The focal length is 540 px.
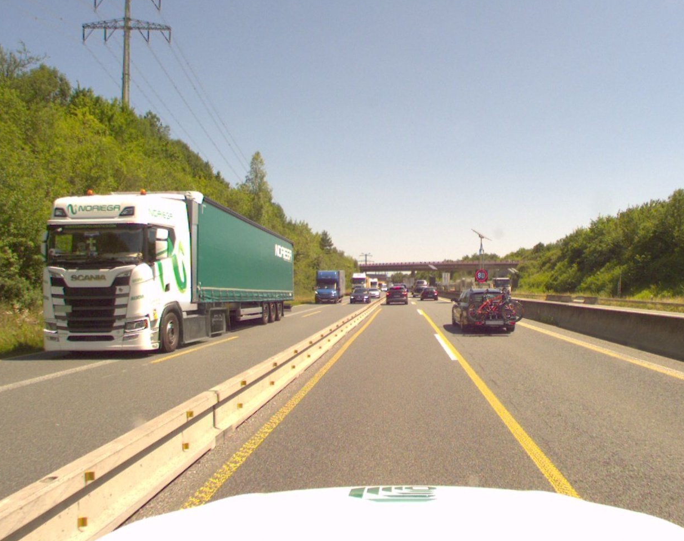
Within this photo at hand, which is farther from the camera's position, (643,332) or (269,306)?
(269,306)

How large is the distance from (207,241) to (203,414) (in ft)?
38.1

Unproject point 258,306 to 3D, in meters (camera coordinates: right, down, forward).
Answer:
(-3.43, 1.54, 23.29)

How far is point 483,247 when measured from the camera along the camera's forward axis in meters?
48.4

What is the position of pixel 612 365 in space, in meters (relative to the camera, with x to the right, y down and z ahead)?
(5.20, 1.78, 9.82)

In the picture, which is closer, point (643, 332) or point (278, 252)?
point (643, 332)

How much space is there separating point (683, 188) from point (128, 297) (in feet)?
217

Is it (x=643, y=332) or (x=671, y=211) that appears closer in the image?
(x=643, y=332)

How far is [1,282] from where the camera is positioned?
1785 centimetres

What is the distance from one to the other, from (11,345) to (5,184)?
584cm

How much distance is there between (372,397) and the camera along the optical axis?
740cm

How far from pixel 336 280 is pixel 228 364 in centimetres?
4095

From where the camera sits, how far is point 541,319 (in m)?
21.6

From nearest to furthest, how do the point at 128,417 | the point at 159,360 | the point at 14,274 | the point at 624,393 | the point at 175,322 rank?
the point at 128,417 → the point at 624,393 → the point at 159,360 → the point at 175,322 → the point at 14,274

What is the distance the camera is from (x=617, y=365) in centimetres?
974

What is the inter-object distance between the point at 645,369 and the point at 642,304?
49442mm

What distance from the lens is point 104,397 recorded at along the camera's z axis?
785 cm

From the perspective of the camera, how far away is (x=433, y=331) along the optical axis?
17.5 m

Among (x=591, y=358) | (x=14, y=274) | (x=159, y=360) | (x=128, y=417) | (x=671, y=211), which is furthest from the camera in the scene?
(x=671, y=211)

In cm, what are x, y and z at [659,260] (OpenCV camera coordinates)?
(3912, -118, 6280)

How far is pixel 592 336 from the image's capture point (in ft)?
49.8

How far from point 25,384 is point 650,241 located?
7165 cm

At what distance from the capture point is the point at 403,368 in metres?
9.97
